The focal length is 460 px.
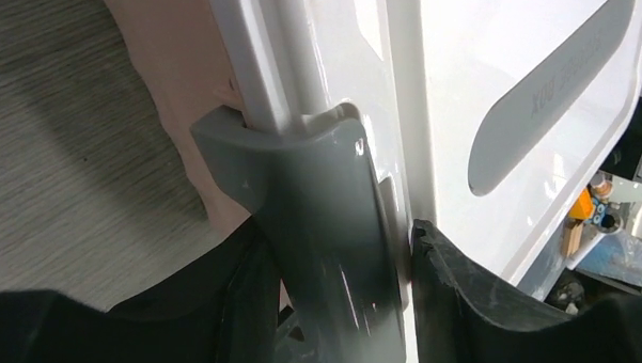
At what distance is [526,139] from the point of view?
182 millimetres

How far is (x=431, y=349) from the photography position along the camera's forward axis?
105mm

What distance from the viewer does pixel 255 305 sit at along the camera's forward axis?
10.1 cm

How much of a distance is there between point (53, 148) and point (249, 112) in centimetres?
14.7

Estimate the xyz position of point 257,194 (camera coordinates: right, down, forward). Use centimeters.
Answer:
(-1.4, 0.3, 10.7)

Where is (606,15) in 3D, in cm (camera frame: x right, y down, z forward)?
(13.6, -7.9, 20.7)

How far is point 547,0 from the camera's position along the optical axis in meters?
0.156

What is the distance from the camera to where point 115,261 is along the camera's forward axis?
0.247 metres

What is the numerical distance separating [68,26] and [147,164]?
2.89 inches

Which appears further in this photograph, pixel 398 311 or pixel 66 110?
pixel 66 110

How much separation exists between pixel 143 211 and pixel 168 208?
0.013 metres

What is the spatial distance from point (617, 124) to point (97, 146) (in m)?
0.308

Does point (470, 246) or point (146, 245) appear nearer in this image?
point (470, 246)

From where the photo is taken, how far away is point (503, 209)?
0.613ft

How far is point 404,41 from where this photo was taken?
11.1 cm

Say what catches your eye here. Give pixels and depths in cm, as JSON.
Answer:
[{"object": "grey latch", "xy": [332, 241], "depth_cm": 11.1}]

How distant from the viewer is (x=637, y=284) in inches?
39.13
